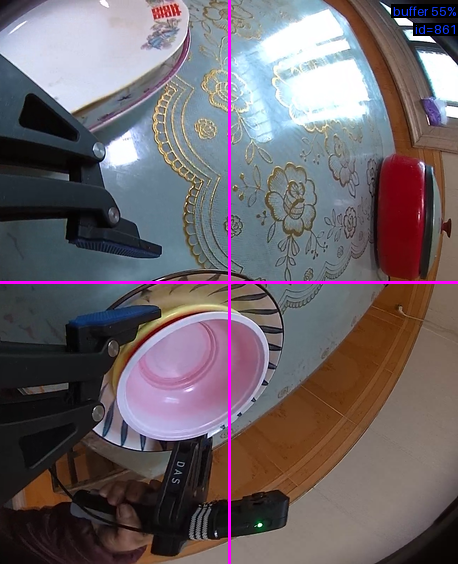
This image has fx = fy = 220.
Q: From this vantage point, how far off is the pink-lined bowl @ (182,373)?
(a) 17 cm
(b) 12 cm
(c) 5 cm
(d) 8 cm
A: (a) 17 cm
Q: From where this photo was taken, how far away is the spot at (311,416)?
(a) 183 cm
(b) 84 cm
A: (b) 84 cm
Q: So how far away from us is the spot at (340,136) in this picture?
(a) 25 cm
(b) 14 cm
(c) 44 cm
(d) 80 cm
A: (a) 25 cm
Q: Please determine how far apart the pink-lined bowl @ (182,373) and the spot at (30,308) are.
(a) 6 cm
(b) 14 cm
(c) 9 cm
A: (b) 14 cm
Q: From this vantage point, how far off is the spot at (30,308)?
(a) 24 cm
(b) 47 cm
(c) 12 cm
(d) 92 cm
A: (c) 12 cm
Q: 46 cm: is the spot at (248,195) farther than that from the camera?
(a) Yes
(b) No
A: (b) No
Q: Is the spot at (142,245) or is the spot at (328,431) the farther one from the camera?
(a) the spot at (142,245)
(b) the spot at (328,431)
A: (b) the spot at (328,431)
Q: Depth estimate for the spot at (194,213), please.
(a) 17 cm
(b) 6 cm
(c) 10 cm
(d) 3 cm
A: (a) 17 cm
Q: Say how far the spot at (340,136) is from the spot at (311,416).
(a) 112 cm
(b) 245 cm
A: (a) 112 cm
